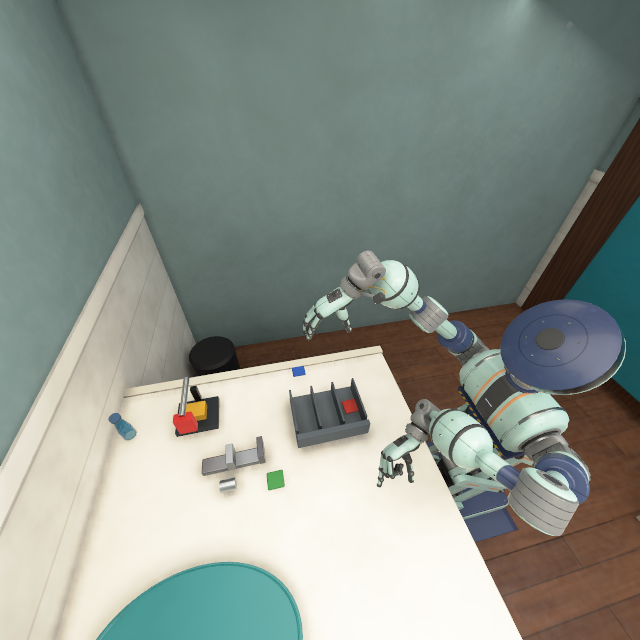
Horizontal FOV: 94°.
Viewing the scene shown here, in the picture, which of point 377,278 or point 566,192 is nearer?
point 377,278

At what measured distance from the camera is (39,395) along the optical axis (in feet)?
2.545

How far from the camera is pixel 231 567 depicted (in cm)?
77.4

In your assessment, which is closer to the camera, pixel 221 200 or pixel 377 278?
pixel 377 278

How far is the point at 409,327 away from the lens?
9.161 ft

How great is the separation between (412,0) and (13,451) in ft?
7.165

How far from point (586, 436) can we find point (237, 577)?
2.407 m

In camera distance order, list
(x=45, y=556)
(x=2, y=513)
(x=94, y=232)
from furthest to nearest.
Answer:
(x=94, y=232)
(x=45, y=556)
(x=2, y=513)

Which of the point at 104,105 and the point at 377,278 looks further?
the point at 104,105

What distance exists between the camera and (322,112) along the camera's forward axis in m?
1.572

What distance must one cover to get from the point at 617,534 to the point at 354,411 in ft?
5.841

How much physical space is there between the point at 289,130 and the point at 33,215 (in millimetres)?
1219

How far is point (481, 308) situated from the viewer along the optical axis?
300.0cm

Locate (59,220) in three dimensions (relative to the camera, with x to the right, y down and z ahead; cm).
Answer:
(-84.5, -32.3, 96.8)

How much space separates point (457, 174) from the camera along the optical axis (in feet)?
6.488

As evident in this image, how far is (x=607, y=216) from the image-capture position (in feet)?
7.012

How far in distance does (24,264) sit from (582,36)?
2717 millimetres

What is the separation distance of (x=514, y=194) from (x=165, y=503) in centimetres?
272.5

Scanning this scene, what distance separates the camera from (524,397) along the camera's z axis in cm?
89.3

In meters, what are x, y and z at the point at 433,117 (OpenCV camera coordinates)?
(0.650, -1.160, 1.709)

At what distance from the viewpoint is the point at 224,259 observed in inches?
79.39

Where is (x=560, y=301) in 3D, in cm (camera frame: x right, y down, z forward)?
(68.1, -5.2, 84.5)

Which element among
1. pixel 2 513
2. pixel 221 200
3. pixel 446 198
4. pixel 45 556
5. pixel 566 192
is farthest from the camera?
pixel 566 192
